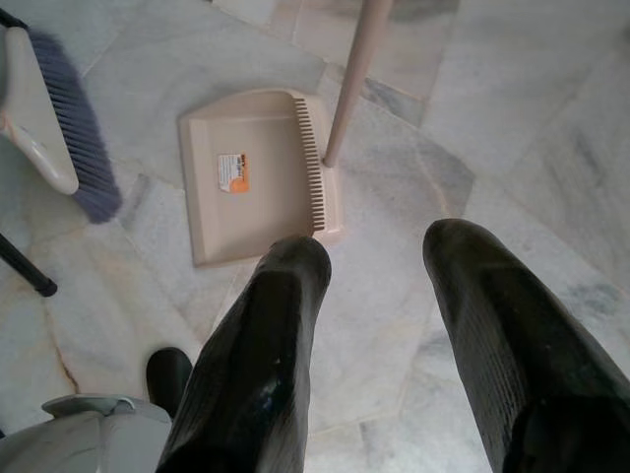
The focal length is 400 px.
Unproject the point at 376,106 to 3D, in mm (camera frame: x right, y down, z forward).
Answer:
(108, -232, 716)

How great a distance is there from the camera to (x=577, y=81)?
0.821 metres

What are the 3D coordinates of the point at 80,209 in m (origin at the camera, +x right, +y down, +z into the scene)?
(-0.381, -0.042, 0.631)

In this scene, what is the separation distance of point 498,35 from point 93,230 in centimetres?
84.9

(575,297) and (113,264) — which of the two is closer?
(113,264)

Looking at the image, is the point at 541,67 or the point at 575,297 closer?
the point at 575,297

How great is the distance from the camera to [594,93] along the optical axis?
0.820 meters

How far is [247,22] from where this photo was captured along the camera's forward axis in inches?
27.82

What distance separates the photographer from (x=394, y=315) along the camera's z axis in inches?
26.44

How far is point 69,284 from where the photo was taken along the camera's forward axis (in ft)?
2.027

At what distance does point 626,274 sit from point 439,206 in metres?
0.381

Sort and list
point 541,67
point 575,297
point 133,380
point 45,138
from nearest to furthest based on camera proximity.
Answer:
1. point 45,138
2. point 133,380
3. point 575,297
4. point 541,67

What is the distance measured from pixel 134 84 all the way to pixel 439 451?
0.801 m

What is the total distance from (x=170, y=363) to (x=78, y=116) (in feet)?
1.326

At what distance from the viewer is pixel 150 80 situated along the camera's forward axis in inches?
26.43

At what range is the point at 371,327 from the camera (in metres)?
0.664

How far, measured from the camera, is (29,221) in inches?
24.43

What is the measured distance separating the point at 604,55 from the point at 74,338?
1.165 m

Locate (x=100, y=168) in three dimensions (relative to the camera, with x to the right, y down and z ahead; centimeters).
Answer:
(-34.1, -10.6, 61.9)

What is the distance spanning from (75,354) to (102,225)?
8.01 inches

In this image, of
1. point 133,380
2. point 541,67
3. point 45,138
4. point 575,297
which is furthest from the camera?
point 541,67

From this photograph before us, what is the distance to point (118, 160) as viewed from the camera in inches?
25.48
